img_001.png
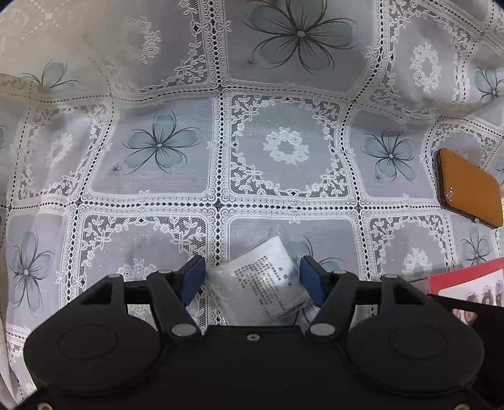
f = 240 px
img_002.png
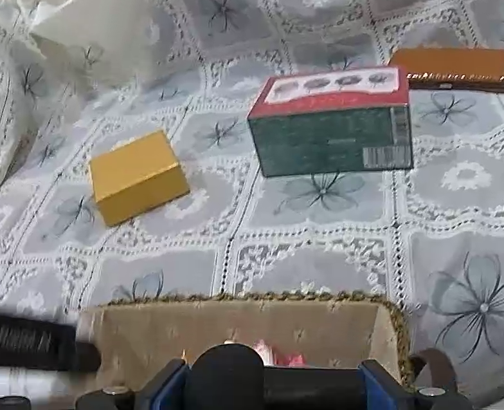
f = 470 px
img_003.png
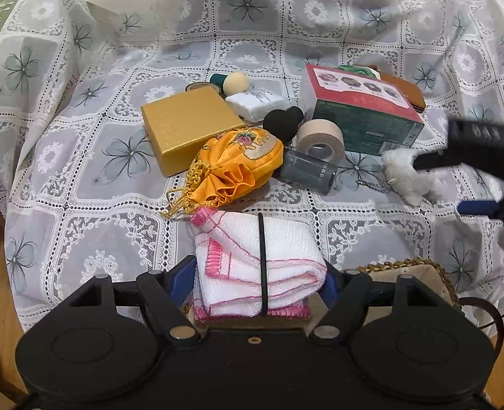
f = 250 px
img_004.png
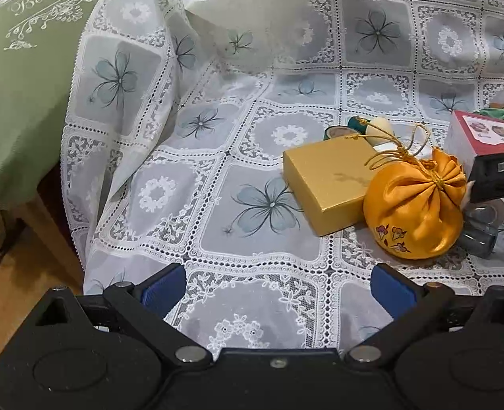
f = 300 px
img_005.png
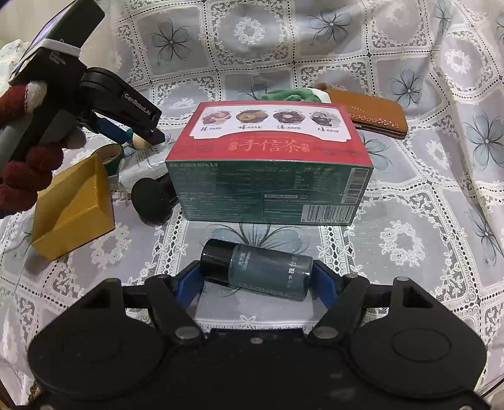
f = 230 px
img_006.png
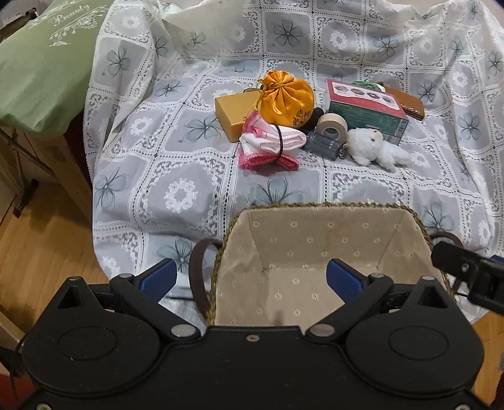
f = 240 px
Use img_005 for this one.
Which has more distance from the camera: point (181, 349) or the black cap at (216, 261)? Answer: black cap at (216, 261)
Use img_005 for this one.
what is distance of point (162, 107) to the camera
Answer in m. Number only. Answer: 0.333
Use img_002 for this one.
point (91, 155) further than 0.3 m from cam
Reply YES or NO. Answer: YES.
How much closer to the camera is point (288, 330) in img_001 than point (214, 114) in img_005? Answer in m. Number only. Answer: 0.124
